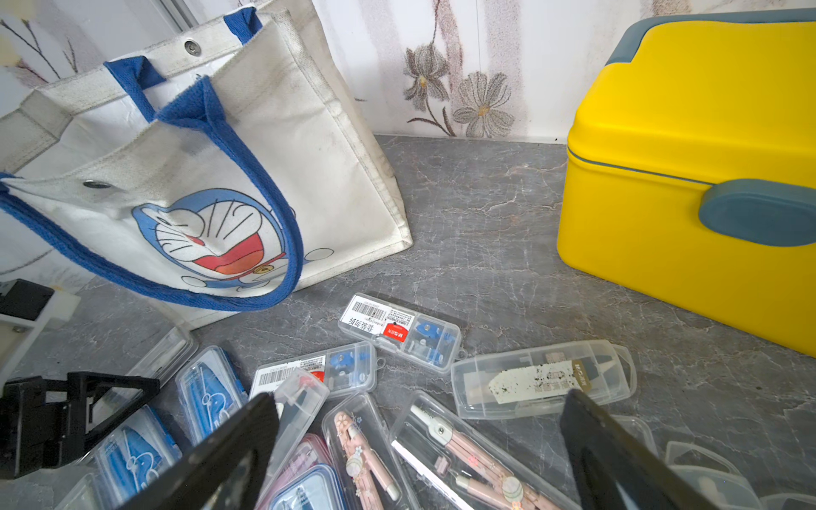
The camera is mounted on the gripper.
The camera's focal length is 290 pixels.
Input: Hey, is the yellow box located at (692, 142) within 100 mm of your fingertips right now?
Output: No
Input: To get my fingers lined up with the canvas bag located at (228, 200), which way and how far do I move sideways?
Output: Left 15.1 cm
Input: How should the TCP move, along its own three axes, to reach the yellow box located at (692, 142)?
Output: Right 14.8 cm / up 6.6 cm / forward 9.9 cm
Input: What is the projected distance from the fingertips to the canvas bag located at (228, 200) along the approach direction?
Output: 15.8 cm
